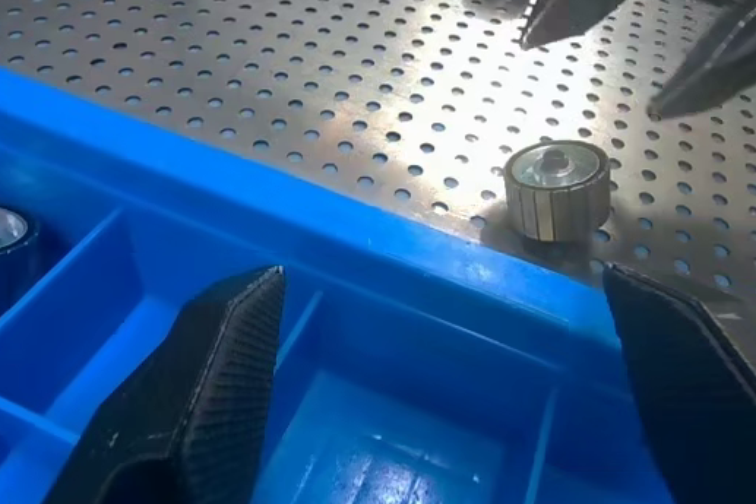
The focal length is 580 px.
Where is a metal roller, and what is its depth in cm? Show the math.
Position in the image: (554, 178)
Edges: (506, 192), (609, 192)
Size in the image = 609 - 506 = 103 px
Real size ~ 3.6 cm
Depth = focal length * real size / size in the image = 580 * 3.6 / 103 = 20.3 cm
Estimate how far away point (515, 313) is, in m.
0.117
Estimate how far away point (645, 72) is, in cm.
30.0
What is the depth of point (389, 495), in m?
0.142
